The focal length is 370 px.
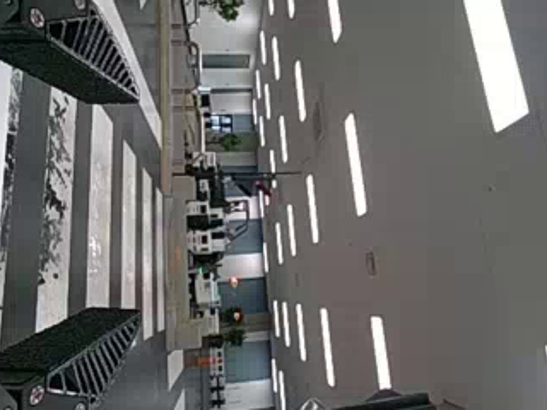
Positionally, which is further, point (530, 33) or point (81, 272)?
point (81, 272)

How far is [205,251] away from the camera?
9.38 meters

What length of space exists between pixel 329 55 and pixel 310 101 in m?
1.30

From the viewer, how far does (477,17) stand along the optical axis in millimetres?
2260

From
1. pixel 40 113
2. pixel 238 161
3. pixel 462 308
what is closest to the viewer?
pixel 40 113

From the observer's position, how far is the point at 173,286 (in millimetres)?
6649

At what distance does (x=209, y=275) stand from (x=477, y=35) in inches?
312.68

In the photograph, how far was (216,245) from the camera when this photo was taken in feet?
32.33

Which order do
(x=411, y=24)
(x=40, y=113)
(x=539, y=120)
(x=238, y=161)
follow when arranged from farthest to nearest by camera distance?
1. (x=238, y=161)
2. (x=411, y=24)
3. (x=40, y=113)
4. (x=539, y=120)

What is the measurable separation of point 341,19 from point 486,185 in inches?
139.25

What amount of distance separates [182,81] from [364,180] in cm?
481.6

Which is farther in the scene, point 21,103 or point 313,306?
point 313,306

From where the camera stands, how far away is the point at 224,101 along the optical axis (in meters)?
12.76

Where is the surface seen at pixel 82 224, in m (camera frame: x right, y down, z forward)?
(-1.463, 0.151, 2.846)

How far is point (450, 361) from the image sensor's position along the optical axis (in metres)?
2.77

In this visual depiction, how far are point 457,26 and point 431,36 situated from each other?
33.5 centimetres

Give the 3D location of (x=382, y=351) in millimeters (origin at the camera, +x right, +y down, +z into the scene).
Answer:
(1183, 1597, 4035)

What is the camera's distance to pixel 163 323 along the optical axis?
5864mm

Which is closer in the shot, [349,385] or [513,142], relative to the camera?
[513,142]

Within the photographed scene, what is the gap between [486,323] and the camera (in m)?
2.36

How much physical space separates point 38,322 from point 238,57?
11.48 metres

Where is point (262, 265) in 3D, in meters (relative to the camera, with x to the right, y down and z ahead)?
(-0.396, 2.148, 13.157)

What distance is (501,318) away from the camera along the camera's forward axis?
221.9cm
